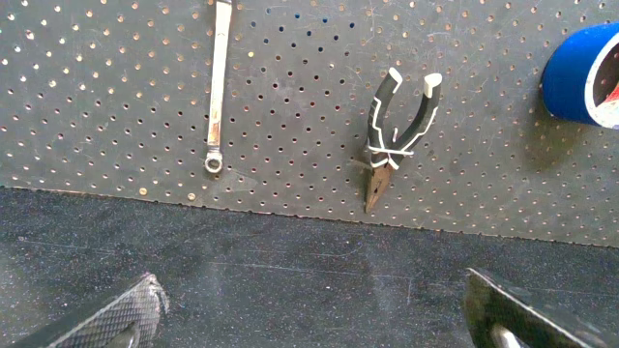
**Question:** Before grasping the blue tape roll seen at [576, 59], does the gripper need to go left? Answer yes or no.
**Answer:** no

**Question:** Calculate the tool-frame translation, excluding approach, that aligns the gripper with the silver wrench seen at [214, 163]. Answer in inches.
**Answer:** Go 4.5 in left and 2.8 in down.

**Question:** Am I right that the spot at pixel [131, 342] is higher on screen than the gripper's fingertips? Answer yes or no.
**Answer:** No.

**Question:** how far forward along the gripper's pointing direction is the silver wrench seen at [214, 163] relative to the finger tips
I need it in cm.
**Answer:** Roughly 24.1 cm ahead of the tips.

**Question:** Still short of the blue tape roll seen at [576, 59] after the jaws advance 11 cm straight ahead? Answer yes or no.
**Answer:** yes

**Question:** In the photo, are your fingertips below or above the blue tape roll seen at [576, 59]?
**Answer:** In the photo, the fingertips are below the blue tape roll seen at [576, 59].

